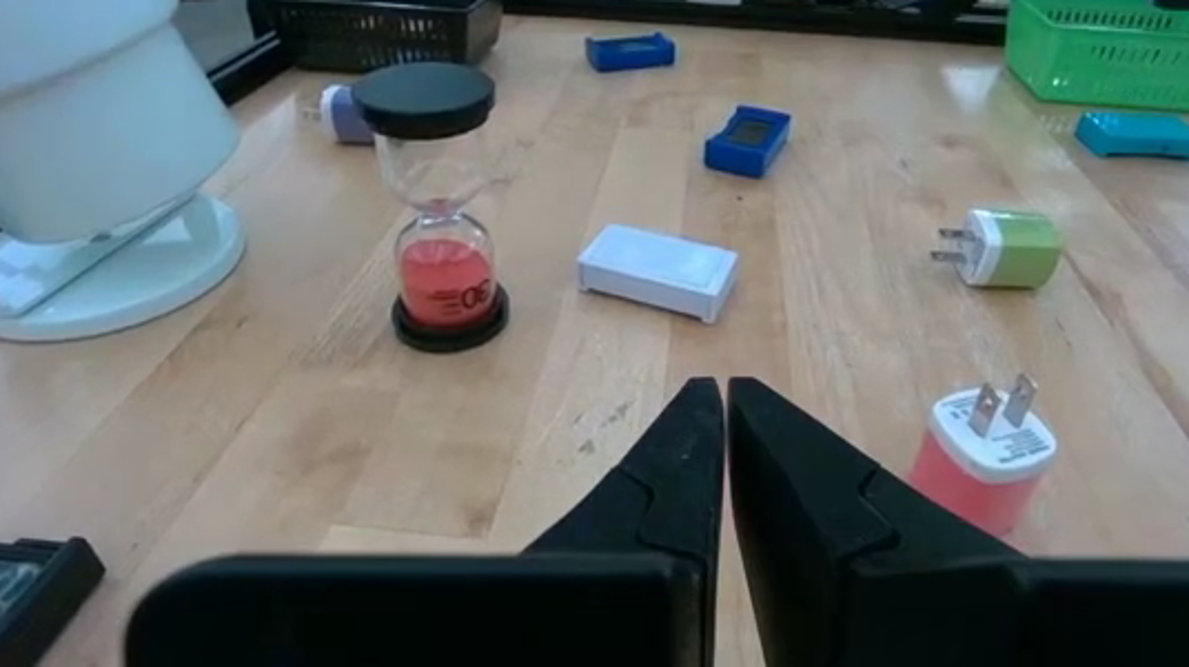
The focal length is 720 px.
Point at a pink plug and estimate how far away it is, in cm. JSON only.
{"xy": [981, 450], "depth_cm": 19.7}
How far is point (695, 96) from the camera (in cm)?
49.8
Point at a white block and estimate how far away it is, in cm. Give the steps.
Position in the image: (657, 273)
Endpoints: (582, 250), (730, 289)
Span in pixels = sqrt((730 - 582)^2 + (289 - 250)^2) = 153 px
Actual span ≈ 6.5 cm
Distance = focal length * actual span / span in pixels = 720 * 6.5 / 153 = 30.6 cm
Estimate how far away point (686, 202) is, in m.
0.376
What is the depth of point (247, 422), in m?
0.241
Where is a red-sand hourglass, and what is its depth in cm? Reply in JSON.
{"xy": [444, 202], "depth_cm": 25.4}
